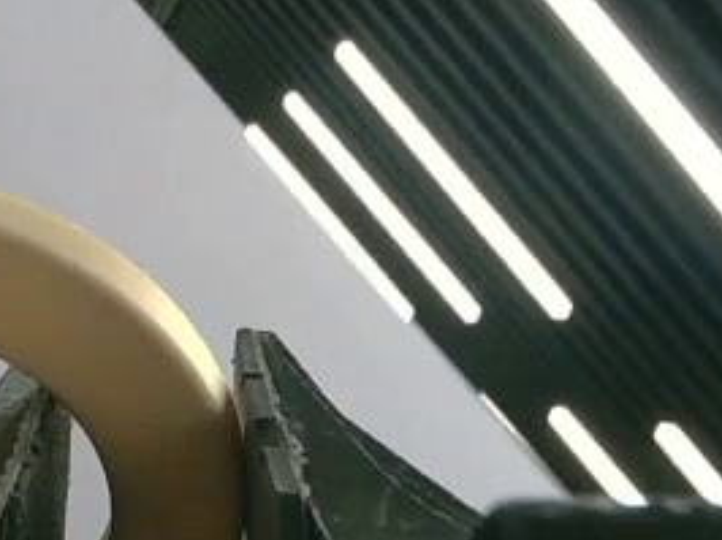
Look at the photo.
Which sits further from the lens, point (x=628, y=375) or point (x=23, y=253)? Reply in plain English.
The more distant is point (x=628, y=375).
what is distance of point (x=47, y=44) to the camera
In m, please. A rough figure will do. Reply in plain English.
Its depth is about 0.9 m.
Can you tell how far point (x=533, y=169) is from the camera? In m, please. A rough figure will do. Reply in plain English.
Looks like 3.4 m.
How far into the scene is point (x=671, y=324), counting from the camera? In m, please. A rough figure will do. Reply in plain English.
3.5 m from the camera.
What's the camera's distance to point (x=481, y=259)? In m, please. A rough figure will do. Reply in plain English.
Maybe 4.2 m.
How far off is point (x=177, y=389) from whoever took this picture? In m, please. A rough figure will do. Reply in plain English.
Approximately 0.1 m.
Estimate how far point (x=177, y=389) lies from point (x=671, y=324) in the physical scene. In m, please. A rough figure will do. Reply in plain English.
Just about 3.5 m.
